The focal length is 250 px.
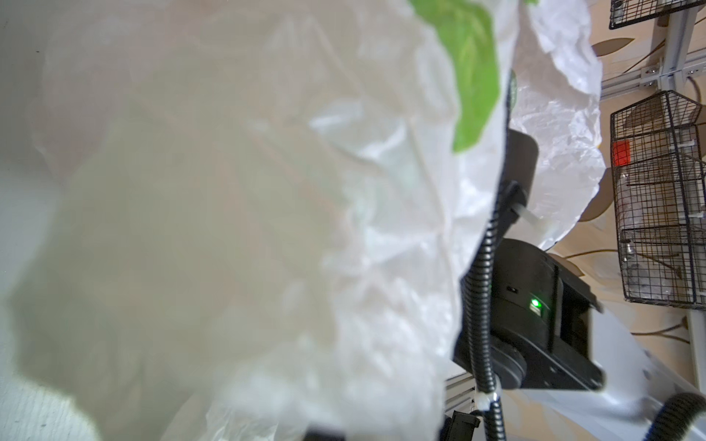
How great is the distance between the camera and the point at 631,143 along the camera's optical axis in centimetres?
52.4

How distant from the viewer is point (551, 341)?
12.6 centimetres

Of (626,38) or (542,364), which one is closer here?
(542,364)

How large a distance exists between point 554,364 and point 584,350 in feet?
0.089

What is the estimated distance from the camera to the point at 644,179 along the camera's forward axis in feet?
1.629

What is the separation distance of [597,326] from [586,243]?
656 millimetres

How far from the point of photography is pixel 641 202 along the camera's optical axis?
1.605 feet

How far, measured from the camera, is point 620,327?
153 millimetres

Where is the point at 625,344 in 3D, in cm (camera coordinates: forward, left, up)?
(14.9, -16.6, -7.0)

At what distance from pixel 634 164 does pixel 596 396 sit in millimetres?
629

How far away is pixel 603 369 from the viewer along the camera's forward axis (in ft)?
0.432

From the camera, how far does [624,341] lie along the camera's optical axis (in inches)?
5.89

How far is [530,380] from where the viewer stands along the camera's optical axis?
5.40 inches

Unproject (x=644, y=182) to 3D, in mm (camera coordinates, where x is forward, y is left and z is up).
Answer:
(495, -590, 70)

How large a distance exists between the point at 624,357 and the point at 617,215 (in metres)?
0.536

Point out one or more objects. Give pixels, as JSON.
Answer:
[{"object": "bag", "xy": [344, 191]}]

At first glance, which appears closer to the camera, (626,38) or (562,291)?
(562,291)
